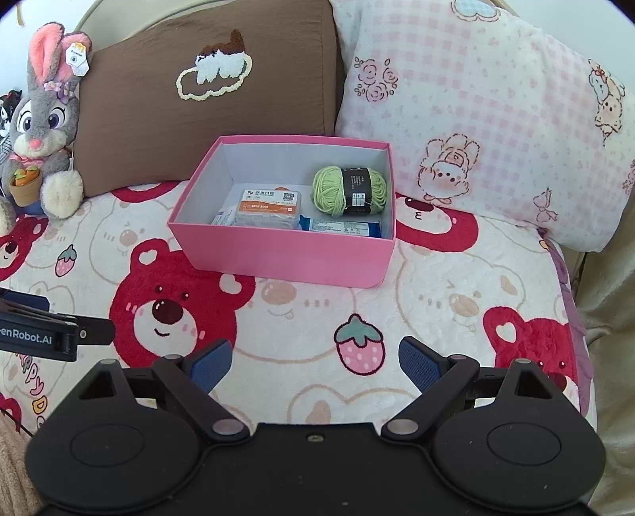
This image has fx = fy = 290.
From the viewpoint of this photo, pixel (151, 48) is 38.6 centimetres away.
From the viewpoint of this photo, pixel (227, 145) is 45.4 centimetres away.
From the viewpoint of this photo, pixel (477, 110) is 35.3 centimetres away.
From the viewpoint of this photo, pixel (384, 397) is 31.8 centimetres away.
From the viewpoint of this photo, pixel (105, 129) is 45.3 centimetres away.
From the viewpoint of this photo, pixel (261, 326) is 37.9 centimetres away.
